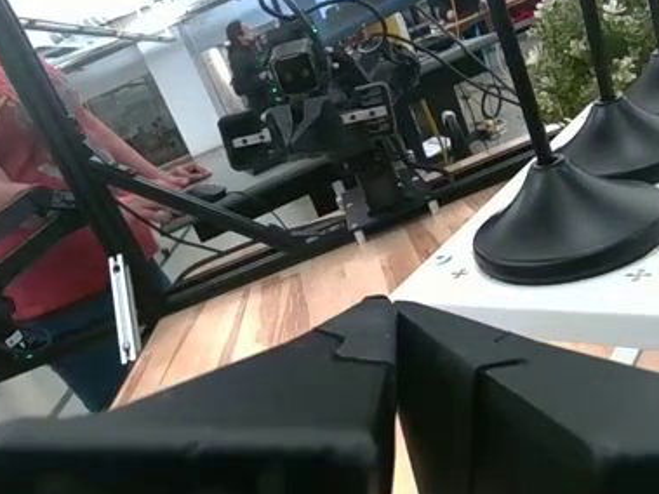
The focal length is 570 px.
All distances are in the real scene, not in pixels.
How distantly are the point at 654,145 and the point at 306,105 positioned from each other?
39.9 cm

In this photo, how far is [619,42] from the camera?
47.6cm

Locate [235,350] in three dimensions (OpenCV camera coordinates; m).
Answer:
(-0.102, 0.112, 0.622)

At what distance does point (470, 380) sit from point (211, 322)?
2.217 ft

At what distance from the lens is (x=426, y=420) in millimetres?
85

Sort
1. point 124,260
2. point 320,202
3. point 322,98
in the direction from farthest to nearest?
point 320,202 > point 124,260 > point 322,98

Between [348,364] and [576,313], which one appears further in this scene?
[576,313]

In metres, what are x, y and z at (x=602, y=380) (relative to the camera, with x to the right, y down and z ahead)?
(0.031, 0.015, 0.063)

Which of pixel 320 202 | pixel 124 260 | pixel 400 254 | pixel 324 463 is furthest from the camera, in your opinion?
pixel 320 202

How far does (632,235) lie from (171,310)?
2.386ft

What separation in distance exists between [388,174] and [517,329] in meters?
0.60

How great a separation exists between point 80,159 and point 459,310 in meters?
0.68

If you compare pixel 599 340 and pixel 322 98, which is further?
pixel 322 98

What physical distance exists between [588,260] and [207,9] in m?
4.45

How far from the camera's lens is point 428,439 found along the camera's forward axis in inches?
3.35

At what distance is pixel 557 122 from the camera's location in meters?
0.56

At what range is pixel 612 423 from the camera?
0.05 m

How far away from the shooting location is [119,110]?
13.947 feet

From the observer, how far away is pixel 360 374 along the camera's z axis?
0.06 m

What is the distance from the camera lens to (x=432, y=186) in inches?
30.73

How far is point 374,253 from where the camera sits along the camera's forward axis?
0.71 metres

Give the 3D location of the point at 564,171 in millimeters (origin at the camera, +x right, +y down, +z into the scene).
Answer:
(81, -26, 192)

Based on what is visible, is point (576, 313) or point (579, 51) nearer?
point (576, 313)
